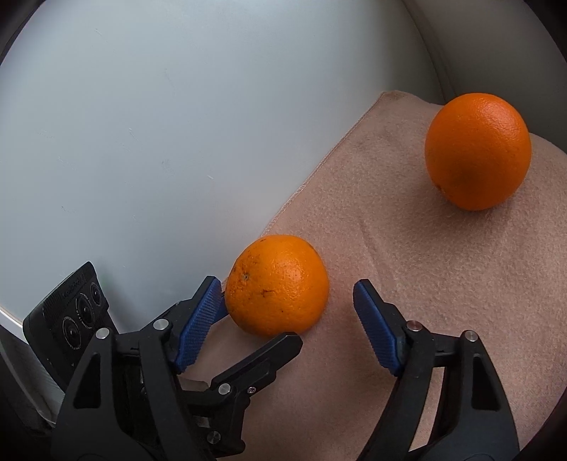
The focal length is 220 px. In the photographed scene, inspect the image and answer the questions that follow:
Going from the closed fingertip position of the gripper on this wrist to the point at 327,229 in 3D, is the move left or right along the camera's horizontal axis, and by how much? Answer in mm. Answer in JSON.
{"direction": "right", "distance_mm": 31}

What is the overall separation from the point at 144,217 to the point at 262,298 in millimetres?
108

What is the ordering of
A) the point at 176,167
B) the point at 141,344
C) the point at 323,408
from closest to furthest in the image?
the point at 141,344 < the point at 323,408 < the point at 176,167

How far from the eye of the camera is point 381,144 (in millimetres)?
165

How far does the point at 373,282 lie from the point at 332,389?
7.2 centimetres

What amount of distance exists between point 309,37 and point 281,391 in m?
0.27

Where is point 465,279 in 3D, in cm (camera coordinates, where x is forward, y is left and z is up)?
(8.4, -9.7, -3.0)

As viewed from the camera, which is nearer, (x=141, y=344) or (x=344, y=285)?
(x=141, y=344)

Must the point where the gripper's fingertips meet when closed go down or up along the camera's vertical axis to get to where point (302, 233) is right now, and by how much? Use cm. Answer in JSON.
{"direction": "up", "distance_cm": 2.9}

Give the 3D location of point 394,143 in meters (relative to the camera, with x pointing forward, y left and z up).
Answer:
(0.156, -0.091, 0.067)

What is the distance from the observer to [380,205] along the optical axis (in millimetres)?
144

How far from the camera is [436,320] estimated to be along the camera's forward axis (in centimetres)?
8.7

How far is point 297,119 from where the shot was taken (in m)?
0.17

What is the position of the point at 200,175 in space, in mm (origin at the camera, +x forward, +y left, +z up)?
(150, 63, 37)

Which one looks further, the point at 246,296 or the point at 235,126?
the point at 235,126

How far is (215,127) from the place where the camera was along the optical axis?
139mm

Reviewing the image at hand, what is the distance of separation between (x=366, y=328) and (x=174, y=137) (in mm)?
163

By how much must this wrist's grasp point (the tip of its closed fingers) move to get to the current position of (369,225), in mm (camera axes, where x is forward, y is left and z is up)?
(14, -56, 36)

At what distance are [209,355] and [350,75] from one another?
0.30 m

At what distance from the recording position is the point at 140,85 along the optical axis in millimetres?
99

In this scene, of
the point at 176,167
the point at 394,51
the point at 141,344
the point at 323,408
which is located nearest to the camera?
the point at 141,344

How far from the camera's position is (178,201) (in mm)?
150

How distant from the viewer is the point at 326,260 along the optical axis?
0.502ft

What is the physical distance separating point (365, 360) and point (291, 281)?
0.07 m

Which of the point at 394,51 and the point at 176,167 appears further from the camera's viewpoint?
the point at 394,51

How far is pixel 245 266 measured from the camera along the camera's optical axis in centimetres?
12.9

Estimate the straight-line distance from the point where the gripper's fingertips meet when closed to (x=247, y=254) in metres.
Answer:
0.03
